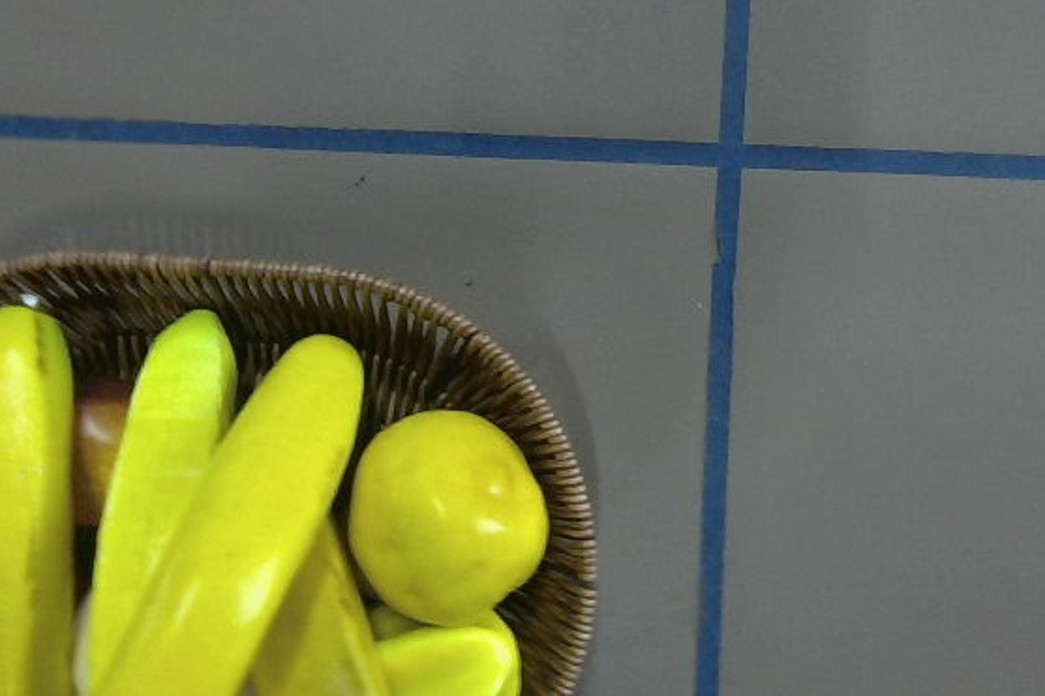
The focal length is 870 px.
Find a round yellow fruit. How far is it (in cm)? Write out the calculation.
Location: (447, 503)
Endpoints: (395, 425), (492, 607)
Size in pixels = sqrt((492 - 395)^2 + (607 - 425)^2) = 206 px
True size: about 7.3 cm
Distance = focal length * true size / size in pixels = 870 * 7.3 / 206 = 30.8 cm
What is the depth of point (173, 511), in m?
0.29
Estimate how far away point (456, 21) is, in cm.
37.4
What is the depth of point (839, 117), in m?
0.37
